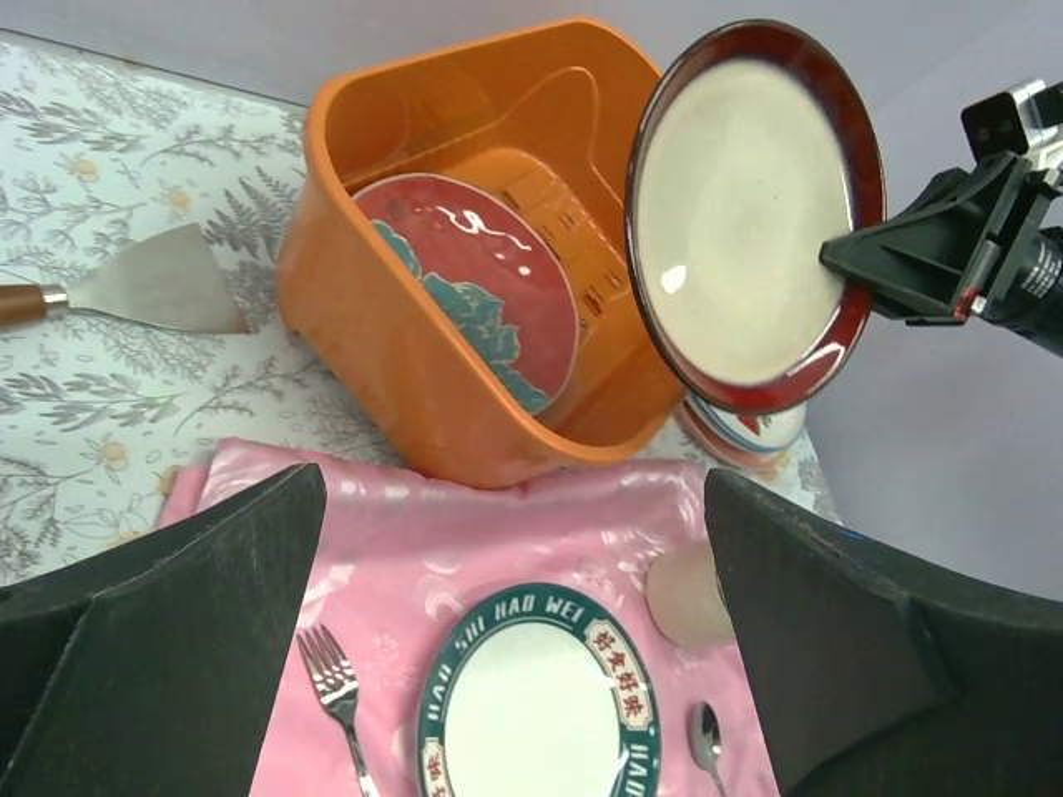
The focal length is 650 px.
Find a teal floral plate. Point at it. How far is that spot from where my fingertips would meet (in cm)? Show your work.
Where the fingertips would meet: at (512, 483), depth ≈ 14.9 cm
Teal floral plate: at (474, 284), depth ≈ 53.2 cm
Forward = object depth − fingertip depth = 53.2 − 14.9 = 38.3 cm
Right of the fingertips ≈ -3.5 cm
Down from the fingertips ≈ -11.6 cm
Straight-line distance = √(forward² + right² + down²) = √(38.3² + (-3.5)² + (-11.6)²) = 40.2 cm
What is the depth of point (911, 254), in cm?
37.6
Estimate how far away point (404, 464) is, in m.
0.480
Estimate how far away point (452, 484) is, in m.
0.437
